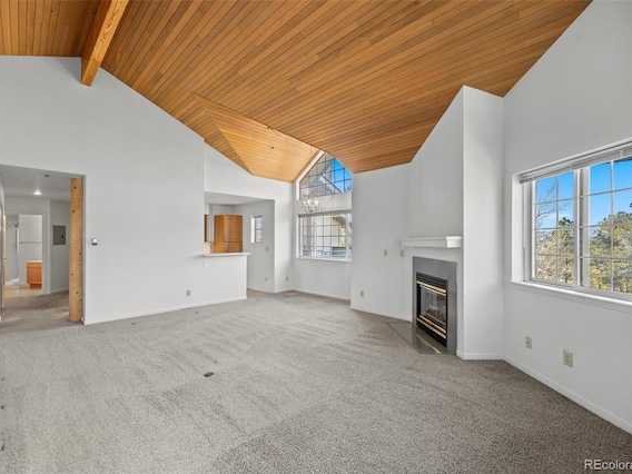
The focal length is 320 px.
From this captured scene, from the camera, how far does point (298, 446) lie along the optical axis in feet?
6.67

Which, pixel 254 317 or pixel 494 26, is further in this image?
pixel 254 317

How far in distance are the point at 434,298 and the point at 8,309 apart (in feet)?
24.6

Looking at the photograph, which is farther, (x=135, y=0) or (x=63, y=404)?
(x=135, y=0)

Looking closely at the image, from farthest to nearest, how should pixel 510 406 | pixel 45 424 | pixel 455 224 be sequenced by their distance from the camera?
pixel 455 224 → pixel 510 406 → pixel 45 424

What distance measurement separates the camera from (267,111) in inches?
194

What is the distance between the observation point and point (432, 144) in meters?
4.40

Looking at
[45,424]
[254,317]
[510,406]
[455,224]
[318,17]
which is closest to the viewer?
[45,424]

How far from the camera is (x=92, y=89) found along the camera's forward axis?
4967 millimetres

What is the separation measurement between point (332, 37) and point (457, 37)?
1.20 meters

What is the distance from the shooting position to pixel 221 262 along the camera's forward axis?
667cm

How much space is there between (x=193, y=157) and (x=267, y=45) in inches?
126

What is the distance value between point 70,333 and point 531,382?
5620 millimetres

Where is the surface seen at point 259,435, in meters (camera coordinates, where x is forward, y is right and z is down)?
(2.13, -0.38, 1.33)

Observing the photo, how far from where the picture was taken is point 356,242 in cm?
619

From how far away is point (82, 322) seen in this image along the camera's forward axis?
16.1 ft

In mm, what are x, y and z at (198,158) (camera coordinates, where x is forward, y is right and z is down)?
(6254, -2338, -1558)

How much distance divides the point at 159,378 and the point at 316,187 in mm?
5822

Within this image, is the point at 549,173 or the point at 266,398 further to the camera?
the point at 549,173

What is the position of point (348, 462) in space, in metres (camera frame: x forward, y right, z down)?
(1.90, 0.19, 1.33)

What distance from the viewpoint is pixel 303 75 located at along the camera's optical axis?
155 inches

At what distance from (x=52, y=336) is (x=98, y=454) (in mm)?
3242

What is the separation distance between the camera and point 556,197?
3188 mm
